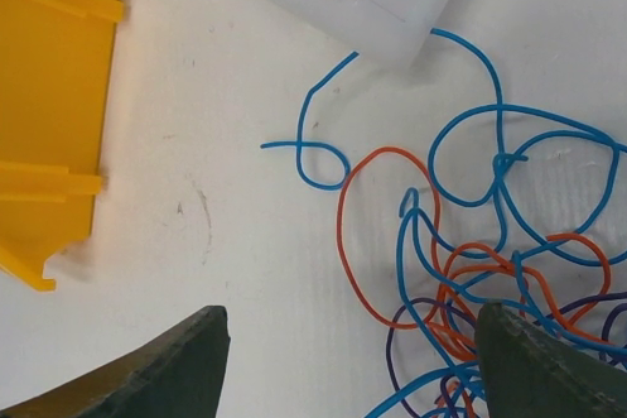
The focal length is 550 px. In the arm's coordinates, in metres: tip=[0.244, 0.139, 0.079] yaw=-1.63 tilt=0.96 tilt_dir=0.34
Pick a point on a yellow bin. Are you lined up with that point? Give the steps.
Yellow bin: at (19, 9)
Where the gripper would land if lowered straight down: (435, 292)
Error right in the image ≈ -0.169 m
Error up in the image ≈ 0.121 m
Image right, in the arm's axes = (cos(yaw), sin(yaw)) = (cos(-1.63), sin(-1.63)) = (-0.059, -0.998)
Image up, in the arm's axes = (-sin(yaw), cos(yaw)) = (0.998, -0.059)
Move = error right * image right + error up * image up = -0.169 * (-0.059, -0.998) + 0.121 * (0.998, -0.059) = (0.131, 0.162) m
Target = tip + move = (0.244, 0.139) + (0.131, 0.162) = (0.375, 0.301) m
Length of the move = sqrt(0.131^2 + 0.162^2) = 0.208 m
Lined up (within 0.02 m)? 0.208 >= 0.02, so no
